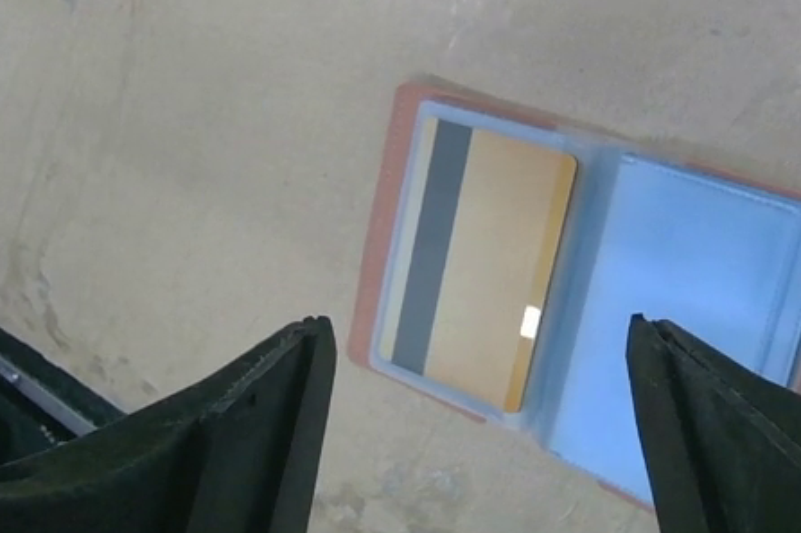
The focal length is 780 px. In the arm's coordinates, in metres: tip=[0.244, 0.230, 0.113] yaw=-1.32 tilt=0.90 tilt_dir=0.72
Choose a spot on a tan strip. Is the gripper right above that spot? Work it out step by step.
Tan strip: at (428, 131)
Where the gripper would land: (635, 245)
Gap right in the image: about -0.070 m
Gap up in the image: about 0.033 m
Image right, in the arm's axes = (cos(yaw), sin(yaw)) = (cos(-1.32), sin(-1.32)) = (0.248, -0.969)
Image up, in the arm's axes = (-sin(yaw), cos(yaw)) = (0.969, 0.248)
Move = gap right * image right + gap up * image up = -0.070 * (0.248, -0.969) + 0.033 * (0.969, 0.248) = (0.015, 0.076) m
Target = tip + move = (0.244, 0.230) + (0.015, 0.076) = (0.259, 0.306) m
Length of the move = sqrt(0.015^2 + 0.076^2) = 0.077 m
Lined up (within 0.02 m)? 0.077 >= 0.02, so no
